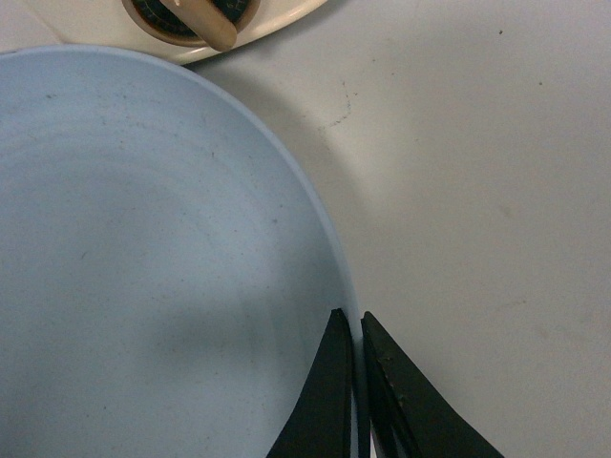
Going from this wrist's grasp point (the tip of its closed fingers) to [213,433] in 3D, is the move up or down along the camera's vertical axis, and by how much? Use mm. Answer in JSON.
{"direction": "down", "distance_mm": 39}

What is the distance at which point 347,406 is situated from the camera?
7.0 cm

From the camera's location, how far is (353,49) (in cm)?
14.8

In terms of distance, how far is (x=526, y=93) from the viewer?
137 mm

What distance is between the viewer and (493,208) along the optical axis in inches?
5.15

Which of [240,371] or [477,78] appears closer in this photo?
[240,371]

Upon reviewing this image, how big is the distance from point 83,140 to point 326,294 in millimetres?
106

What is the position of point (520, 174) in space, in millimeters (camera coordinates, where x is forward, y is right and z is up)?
(132, 75, 21)

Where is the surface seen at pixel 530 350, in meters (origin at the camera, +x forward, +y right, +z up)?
(0.121, 0.072, -0.038)

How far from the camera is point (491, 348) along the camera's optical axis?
123 mm

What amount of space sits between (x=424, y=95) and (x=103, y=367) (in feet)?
0.483

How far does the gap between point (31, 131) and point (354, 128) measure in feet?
0.393

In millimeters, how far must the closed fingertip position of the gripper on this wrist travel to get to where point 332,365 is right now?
23

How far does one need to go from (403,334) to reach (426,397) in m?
0.057

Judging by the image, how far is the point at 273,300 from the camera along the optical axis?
0.385ft

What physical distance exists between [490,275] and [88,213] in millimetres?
143

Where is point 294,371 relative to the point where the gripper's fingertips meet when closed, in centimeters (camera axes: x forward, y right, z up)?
(1.1, -1.1, -1.8)

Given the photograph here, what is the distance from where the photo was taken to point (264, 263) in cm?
11.9

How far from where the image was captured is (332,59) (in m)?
0.148

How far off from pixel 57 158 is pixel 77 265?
0.138 ft

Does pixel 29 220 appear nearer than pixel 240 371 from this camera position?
No

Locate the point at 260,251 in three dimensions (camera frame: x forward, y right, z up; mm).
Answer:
(120, -14, -6)

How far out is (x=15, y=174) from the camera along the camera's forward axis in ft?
0.468

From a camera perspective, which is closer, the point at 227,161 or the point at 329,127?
the point at 227,161

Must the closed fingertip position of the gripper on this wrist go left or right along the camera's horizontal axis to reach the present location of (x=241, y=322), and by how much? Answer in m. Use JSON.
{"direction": "left", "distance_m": 0.028}
